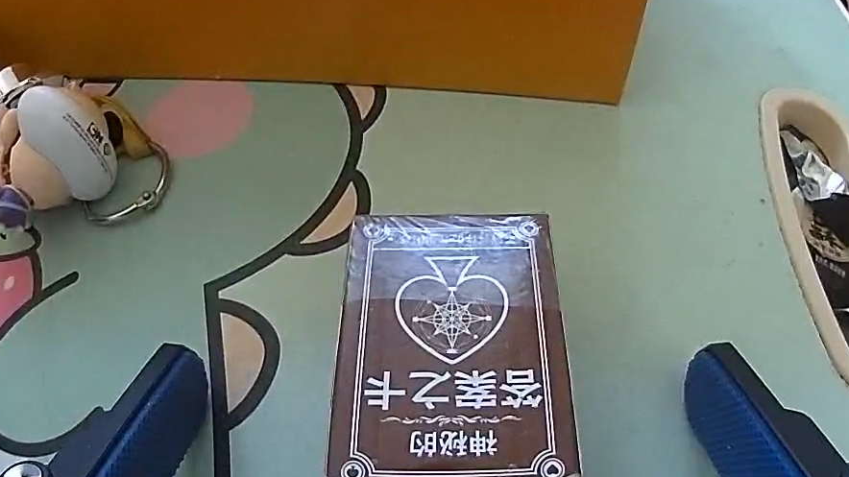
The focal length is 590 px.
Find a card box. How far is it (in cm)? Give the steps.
Pixel: (455, 376)
Edges: (334, 385), (570, 383)
Apparent size = √((570 − 334)² + (385 − 383)²) = 236 px
Actual size ≈ 3.8 cm
Distance = focal length × actual size ÷ apparent size = 590 × 3.8 ÷ 236 = 9.5 cm
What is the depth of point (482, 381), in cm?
9.1
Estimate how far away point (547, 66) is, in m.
0.155
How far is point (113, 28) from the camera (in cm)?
15.5
